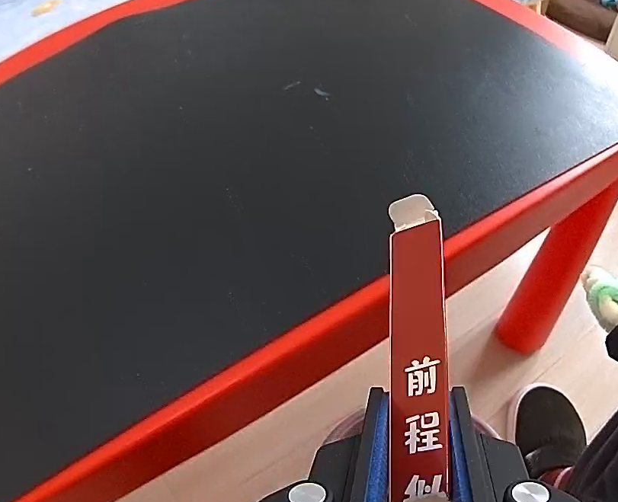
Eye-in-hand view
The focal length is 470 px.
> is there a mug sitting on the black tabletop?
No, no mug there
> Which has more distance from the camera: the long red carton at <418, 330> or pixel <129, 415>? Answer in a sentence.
Of pixel <129, 415> and the long red carton at <418, 330>, the more remote from the camera is pixel <129, 415>.
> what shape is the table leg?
Round cylinder
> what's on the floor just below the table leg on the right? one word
Shoe
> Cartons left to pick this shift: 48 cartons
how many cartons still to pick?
There are 48 cartons left to pick.
